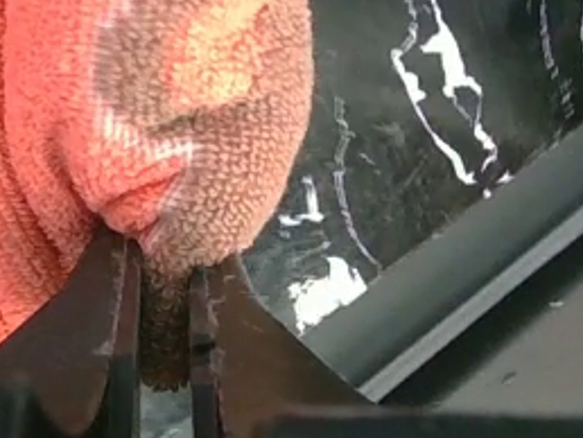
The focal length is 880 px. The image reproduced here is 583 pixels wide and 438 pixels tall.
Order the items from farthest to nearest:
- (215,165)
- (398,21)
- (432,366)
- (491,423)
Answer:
(432,366)
(398,21)
(215,165)
(491,423)

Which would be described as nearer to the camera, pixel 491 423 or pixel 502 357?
pixel 491 423

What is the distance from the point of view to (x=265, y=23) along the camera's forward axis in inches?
4.73

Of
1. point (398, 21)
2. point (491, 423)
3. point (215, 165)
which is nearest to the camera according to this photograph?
point (491, 423)

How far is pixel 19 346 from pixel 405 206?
0.136m

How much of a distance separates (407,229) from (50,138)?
11.6 centimetres

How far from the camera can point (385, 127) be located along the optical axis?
203 millimetres

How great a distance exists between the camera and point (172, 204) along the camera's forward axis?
11.7 centimetres

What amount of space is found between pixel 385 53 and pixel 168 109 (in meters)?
0.095

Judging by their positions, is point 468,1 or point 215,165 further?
point 468,1

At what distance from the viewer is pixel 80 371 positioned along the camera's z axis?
8.5cm

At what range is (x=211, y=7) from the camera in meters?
0.112

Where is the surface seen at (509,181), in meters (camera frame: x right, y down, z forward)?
(0.055, -0.010, 0.234)

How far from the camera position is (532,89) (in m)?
0.230

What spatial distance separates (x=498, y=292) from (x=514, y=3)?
0.257 ft

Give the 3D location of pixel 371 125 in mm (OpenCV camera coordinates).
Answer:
(18, -21, 201)

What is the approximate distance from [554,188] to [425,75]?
65mm

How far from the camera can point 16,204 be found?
133 millimetres

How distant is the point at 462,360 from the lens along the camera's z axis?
0.242 meters

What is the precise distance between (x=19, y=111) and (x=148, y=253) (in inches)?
1.06

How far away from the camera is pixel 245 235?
12.6cm

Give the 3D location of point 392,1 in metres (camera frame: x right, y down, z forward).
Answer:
(0.022, -0.048, 0.195)
